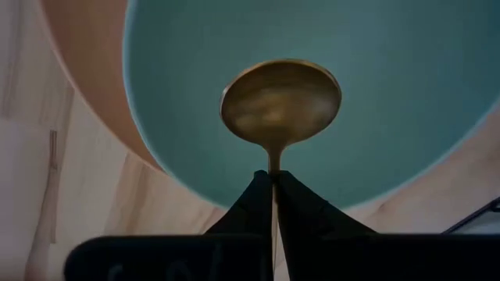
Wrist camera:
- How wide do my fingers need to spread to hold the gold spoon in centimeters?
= 4.4
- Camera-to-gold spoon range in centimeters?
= 10.7
